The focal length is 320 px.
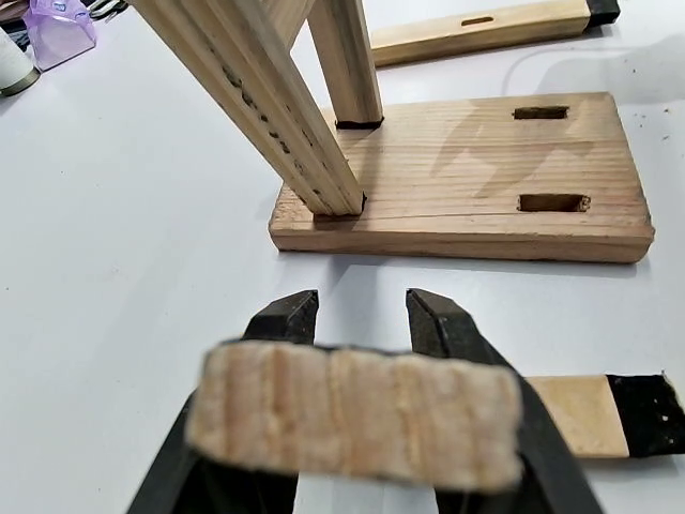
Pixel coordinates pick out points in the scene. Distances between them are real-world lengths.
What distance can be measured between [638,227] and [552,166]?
60mm

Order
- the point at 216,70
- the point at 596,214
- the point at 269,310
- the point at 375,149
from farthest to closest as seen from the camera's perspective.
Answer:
the point at 375,149 → the point at 596,214 → the point at 216,70 → the point at 269,310

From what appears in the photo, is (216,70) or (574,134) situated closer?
(216,70)

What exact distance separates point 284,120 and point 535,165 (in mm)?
157

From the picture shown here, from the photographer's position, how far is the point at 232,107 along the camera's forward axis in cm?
14.6

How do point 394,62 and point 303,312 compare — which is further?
point 394,62

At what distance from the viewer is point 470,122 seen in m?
0.239

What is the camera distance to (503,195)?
0.649ft

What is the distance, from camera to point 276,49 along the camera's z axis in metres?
0.127

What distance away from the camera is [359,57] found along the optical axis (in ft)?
0.716

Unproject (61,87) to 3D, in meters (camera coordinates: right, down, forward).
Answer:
(-0.415, -0.272, 0.458)

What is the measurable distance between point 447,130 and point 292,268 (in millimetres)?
153

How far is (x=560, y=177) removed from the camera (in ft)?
0.642

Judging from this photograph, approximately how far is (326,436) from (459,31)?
361 mm

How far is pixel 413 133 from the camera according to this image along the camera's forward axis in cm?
24.5

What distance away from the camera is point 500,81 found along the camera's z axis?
0.284 m

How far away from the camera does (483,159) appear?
0.715ft

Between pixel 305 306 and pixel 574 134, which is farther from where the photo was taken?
pixel 574 134

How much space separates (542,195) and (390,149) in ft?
0.354

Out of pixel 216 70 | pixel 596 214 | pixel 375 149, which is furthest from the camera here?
pixel 375 149

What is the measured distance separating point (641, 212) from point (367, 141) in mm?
176

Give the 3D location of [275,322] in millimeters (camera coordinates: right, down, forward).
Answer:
(-17, 10, 73)

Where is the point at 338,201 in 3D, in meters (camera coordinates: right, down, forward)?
(-0.007, -0.046, 0.199)
